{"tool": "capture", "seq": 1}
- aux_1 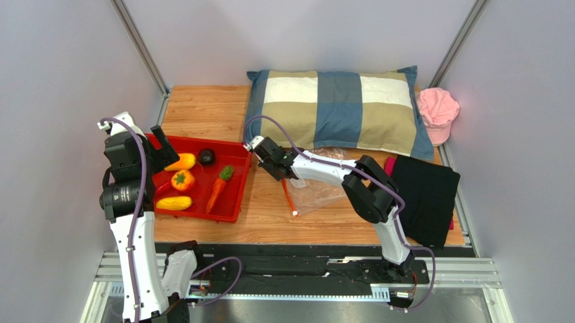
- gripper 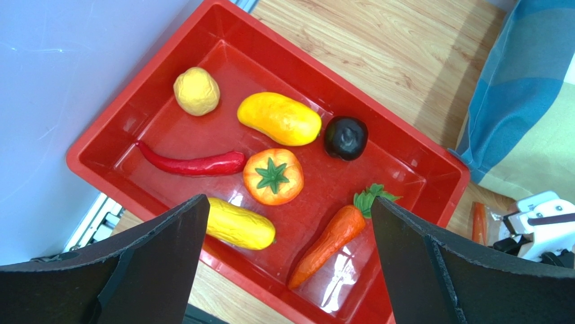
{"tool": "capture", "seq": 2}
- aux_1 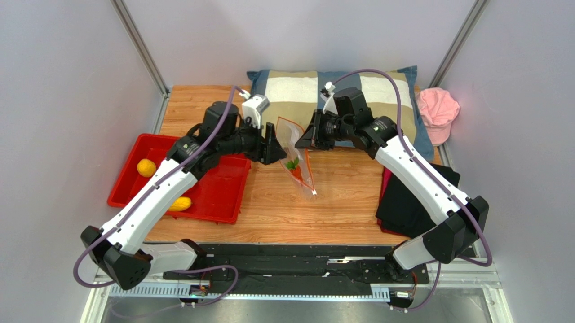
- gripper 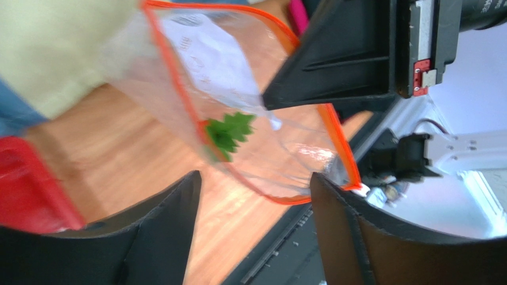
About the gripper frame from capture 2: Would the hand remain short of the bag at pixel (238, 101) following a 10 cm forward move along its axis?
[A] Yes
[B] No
B
